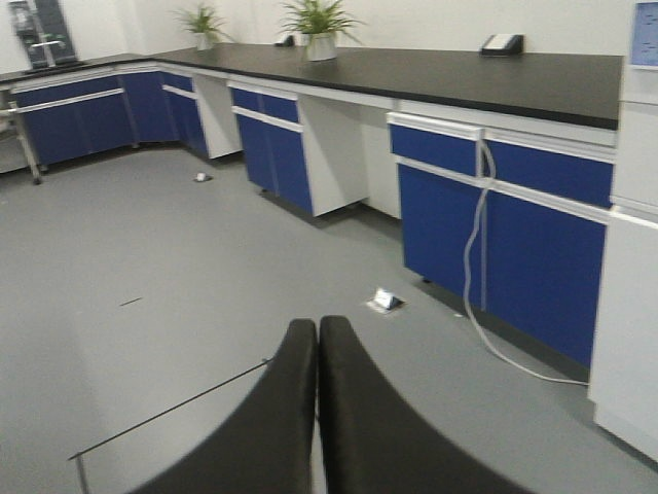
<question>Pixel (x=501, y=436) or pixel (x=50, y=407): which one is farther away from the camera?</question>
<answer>pixel (x=50, y=407)</answer>
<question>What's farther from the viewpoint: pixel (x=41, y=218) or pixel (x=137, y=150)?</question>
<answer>pixel (x=137, y=150)</answer>
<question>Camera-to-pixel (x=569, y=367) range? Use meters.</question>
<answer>1.46</answer>
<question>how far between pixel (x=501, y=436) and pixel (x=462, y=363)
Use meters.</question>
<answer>0.28</answer>
